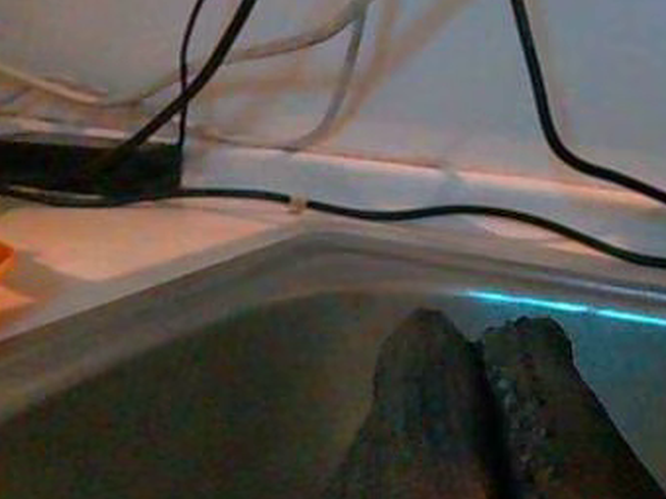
### What's the extra depth of point <140, 215> beyond point <193, 362>?
Compared with point <193, 362>, point <140, 215> is farther from the lens by 17.6cm.

### How much distance separates the camera from point <28, 437>?
Point <28, 437> has a depth from the camera of 26.6cm.

### How far is point <264, 270> from where the picture was taken?
From the lens, point <264, 270> is about 40.8cm away.

### Give me the range from the camera to point <248, 205>.
From where the picture was taken, point <248, 205> is about 53.0cm away.

### From the camera, how far is point <604, 276>?
The camera sees point <604, 276> at a depth of 41.2cm.

